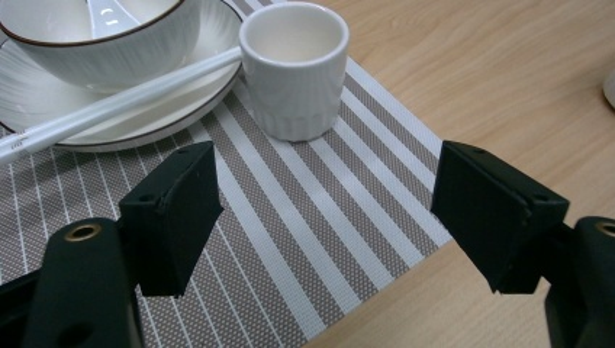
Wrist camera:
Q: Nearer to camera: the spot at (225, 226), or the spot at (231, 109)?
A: the spot at (225, 226)
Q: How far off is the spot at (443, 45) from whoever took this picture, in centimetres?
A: 28.8 centimetres
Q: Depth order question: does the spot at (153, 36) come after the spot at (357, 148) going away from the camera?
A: no
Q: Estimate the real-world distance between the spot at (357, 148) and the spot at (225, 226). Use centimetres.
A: 10.4 centimetres
